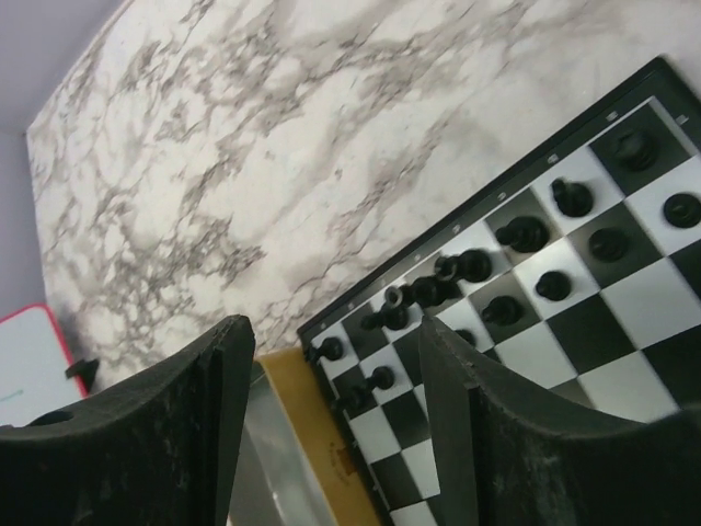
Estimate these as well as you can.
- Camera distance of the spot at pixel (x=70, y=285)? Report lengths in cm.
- 69.2 cm
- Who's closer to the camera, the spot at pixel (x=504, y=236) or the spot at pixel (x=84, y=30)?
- the spot at pixel (x=504, y=236)
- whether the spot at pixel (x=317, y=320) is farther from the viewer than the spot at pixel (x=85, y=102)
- no
